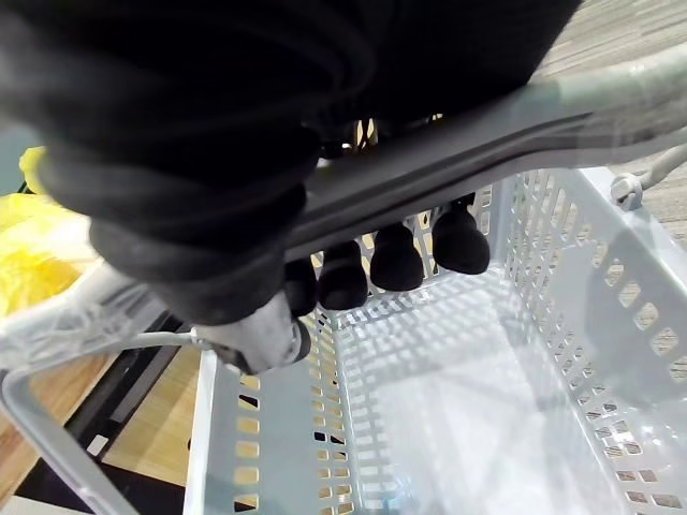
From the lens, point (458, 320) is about 35.8 centimetres away.
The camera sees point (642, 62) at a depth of 6.2 centimetres.
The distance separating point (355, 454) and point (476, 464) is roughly 11.3 centimetres.
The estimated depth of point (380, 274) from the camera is 12.6 centimetres.
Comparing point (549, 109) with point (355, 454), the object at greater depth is point (355, 454).
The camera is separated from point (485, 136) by 6.7 centimetres.
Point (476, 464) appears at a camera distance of 29.1 centimetres.
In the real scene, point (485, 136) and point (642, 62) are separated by 3.3 centimetres, point to point.
